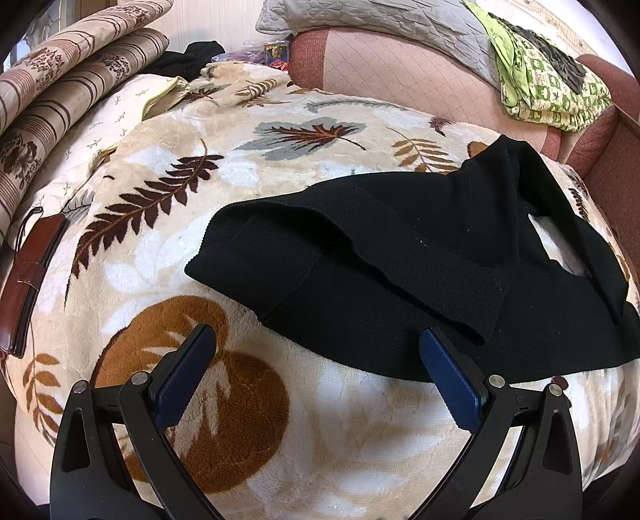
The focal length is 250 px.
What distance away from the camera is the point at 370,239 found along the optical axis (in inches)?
5.47

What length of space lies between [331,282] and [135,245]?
0.153 m

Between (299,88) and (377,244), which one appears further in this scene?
(299,88)

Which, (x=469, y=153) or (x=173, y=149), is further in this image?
(x=469, y=153)

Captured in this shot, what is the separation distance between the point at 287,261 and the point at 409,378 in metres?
0.094

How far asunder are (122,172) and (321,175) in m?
0.193

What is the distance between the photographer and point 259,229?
0.465ft

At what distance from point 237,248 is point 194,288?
0.136ft

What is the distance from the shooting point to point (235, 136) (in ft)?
0.895

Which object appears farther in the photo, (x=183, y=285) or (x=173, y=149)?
(x=173, y=149)

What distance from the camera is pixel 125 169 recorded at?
0.559ft

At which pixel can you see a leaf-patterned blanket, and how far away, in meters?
[248, 168], 0.223 meters

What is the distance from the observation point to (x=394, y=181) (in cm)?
18.0

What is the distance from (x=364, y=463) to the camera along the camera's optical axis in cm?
9.0

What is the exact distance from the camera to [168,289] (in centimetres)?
14.0

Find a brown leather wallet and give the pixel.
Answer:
[24,288]

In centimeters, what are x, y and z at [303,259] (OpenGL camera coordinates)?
(-0.8, 0.1, -14.1)

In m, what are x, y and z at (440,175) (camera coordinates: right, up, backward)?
(0.122, 0.086, -0.212)

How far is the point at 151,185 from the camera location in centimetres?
18.8
